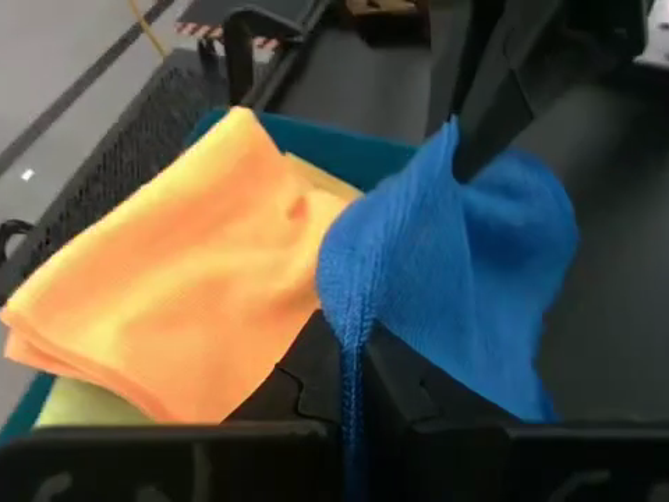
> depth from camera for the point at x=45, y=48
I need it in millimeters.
The point at x=45, y=48 sits about 1676 mm away.
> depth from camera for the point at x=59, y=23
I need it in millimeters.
The point at x=59, y=23 sits about 1775 mm away.
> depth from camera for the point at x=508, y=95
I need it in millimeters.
The point at x=508, y=95 sits about 158 mm away.
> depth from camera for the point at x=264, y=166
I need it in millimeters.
The point at x=264, y=166 sits about 251 mm away.
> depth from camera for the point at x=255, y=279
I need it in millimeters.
The point at x=255, y=279 sits about 228 mm away.
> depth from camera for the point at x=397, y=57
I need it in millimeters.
The point at x=397, y=57 sits about 409 mm away.
